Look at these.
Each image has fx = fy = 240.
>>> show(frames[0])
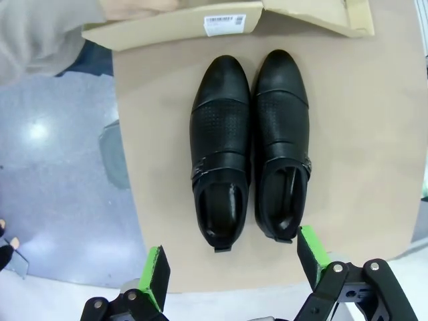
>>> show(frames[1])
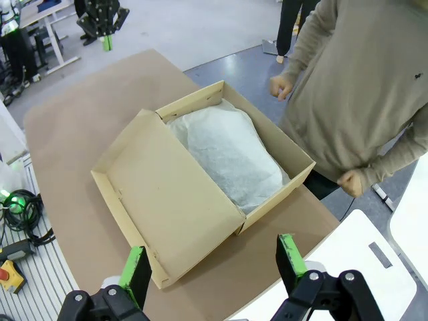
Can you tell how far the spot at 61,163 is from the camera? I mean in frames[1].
Approximately 23.7 inches.
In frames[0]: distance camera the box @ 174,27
It's roughly 10.9 inches from the lens.
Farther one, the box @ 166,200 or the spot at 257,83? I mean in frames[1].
The more distant is the spot at 257,83.
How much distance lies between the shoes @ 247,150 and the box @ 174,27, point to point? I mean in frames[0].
Approximately 7.4 inches.
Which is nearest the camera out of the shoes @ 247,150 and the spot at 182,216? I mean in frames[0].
The closer one is the shoes @ 247,150.
